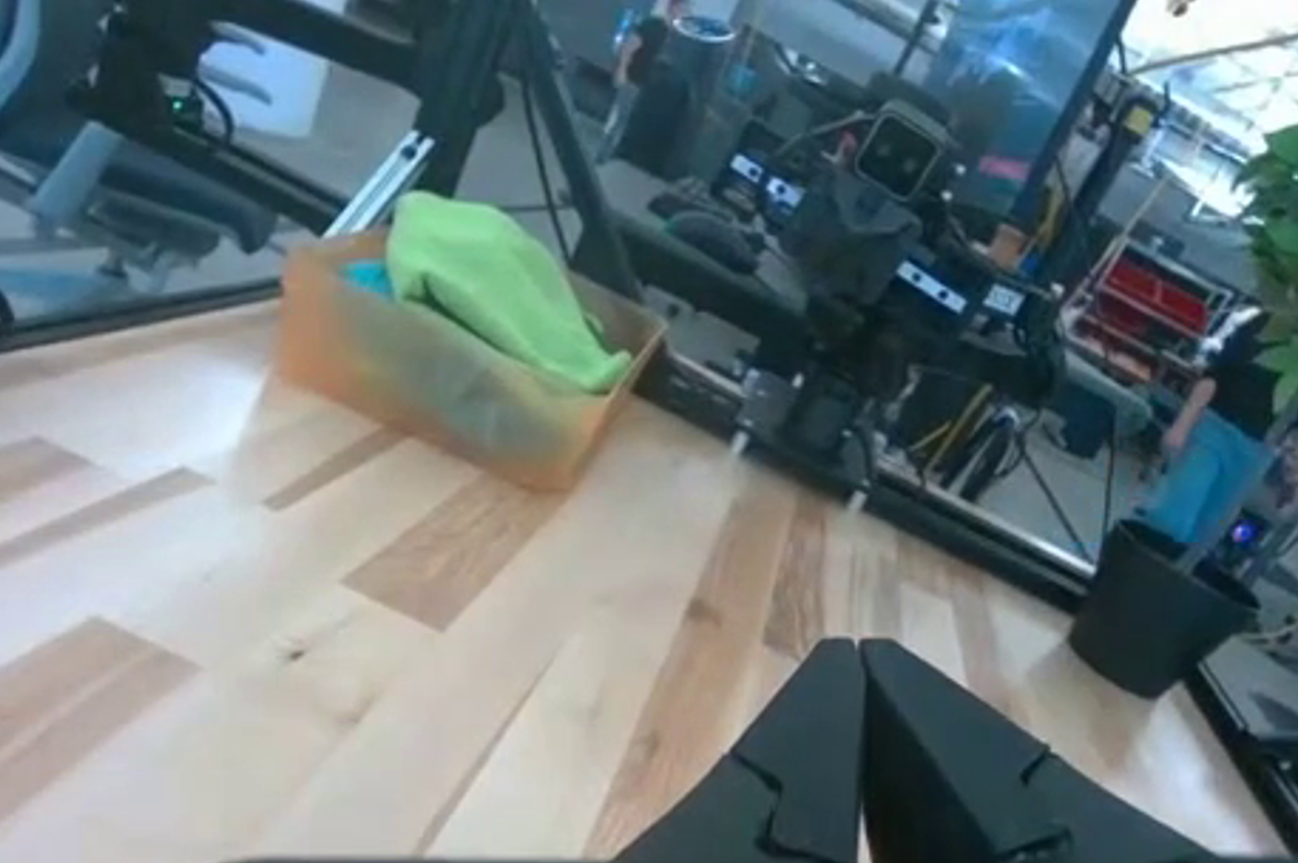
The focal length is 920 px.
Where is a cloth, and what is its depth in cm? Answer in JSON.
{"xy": [1214, 469], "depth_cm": 66.5}
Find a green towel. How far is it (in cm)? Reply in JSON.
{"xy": [470, 265], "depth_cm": 53.8}
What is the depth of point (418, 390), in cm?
49.6
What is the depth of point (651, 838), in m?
0.061
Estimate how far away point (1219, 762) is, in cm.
64.2
